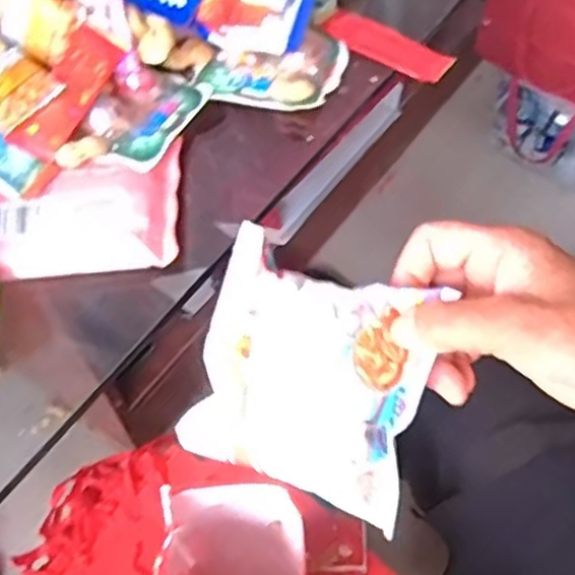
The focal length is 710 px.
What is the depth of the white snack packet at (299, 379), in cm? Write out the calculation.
Edge pixels: (448, 287), (372, 527)
Actual size ~ 11.9 cm
Size in the image = sqrt((448 - 372)**2 + (527 - 287)**2) = 252 px
Distance from the camera = focal length * actual size / size in the image = 710 * 11.9 / 252 = 33.5 cm
